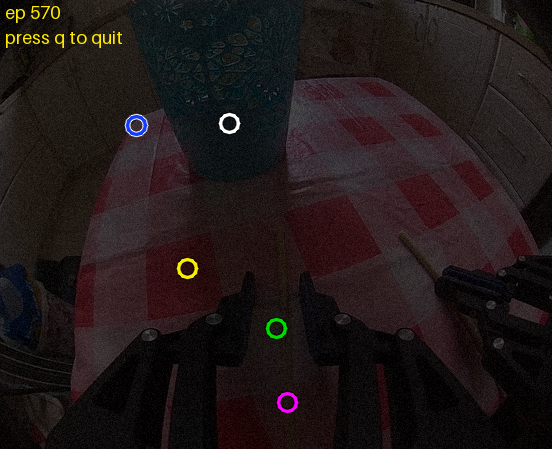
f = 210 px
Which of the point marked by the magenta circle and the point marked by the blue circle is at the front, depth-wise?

The point marked by the magenta circle

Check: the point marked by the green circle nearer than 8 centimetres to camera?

No

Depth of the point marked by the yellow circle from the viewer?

13.5 centimetres

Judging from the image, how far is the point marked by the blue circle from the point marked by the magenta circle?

37.3 centimetres

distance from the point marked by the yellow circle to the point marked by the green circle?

7.1 centimetres

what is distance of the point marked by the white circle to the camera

12.9 centimetres

